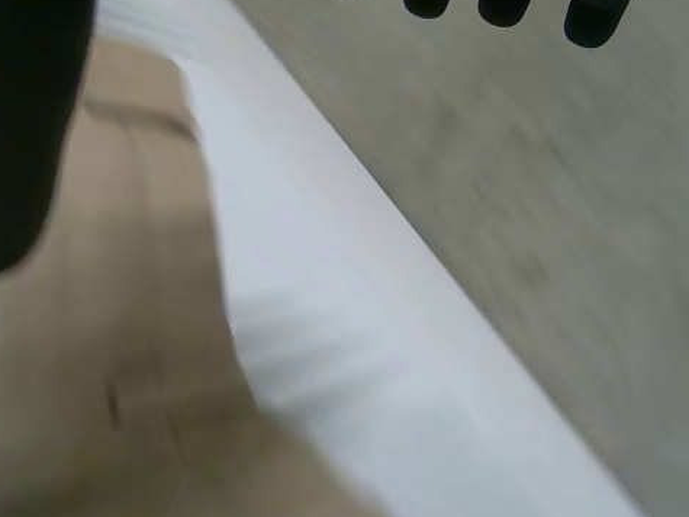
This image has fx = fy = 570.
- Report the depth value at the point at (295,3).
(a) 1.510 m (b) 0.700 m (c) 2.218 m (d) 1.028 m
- (b) 0.700 m
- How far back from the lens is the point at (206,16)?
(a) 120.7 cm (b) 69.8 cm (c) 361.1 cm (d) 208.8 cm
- (b) 69.8 cm
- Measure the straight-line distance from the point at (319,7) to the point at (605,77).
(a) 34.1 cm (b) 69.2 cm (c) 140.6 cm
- (a) 34.1 cm
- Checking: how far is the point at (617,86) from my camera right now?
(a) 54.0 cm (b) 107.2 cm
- (a) 54.0 cm
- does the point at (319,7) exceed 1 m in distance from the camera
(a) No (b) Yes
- (a) No
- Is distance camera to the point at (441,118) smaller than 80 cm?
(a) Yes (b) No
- (a) Yes
